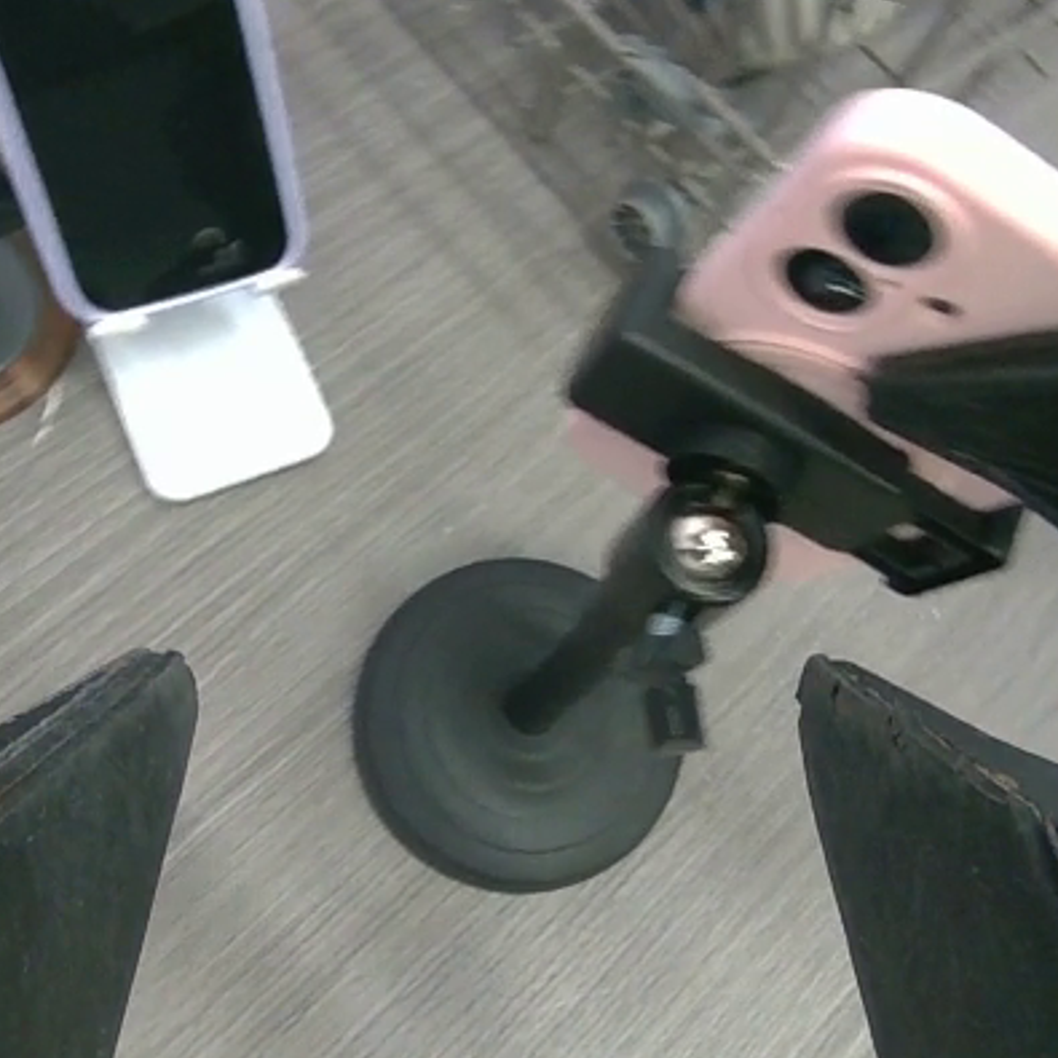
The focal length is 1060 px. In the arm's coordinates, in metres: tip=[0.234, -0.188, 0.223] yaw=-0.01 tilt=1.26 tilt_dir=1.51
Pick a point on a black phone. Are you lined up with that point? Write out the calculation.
Black phone: at (105, 14)
Where the gripper would land if lowered vertically: (400, 834)
Error right in the image ≈ -0.092 m
Error up in the image ≈ 0.194 m
Image right, in the arm's axes = (cos(yaw), sin(yaw)) = (cos(-0.01), sin(-0.01)) = (1.000, -0.010)
Image up, in the arm's axes = (-sin(yaw), cos(yaw)) = (0.010, 1.000)
Move = error right × image right + error up × image up = -0.092 × (1.000, -0.010) + 0.194 × (0.010, 1.000) = (-0.090, 0.195) m
Target = tip + move = (0.234, -0.188) + (-0.090, 0.195) = (0.144, 0.007) m
Length of the move = √((-0.090)² + 0.195²) = 0.215 m
Lined up (within 0.02 m)? 0.215 ≥ 0.02, so no
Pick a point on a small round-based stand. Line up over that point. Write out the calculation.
Small round-based stand: at (523, 705)
Where the gripper would land if lowered vertically: (400, 834)
Error right in the image ≈ 0.036 m
Error up in the image ≈ 0.037 m
Image right, in the arm's axes = (cos(yaw), sin(yaw)) = (cos(-0.01), sin(-0.01)) = (1.000, -0.010)
Image up, in the arm's axes = (-sin(yaw), cos(yaw)) = (0.010, 1.000)
Move = error right × image right + error up × image up = 0.036 × (1.000, -0.010) + 0.037 × (0.010, 1.000) = (0.036, 0.037) m
Target = tip + move = (0.234, -0.188) + (0.036, 0.037) = (0.270, -0.151) m
Length of the move = √(0.036² + 0.037²) = 0.052 m
Lined up before moving (within 0.02 m)? 0.052 ≥ 0.02, so no
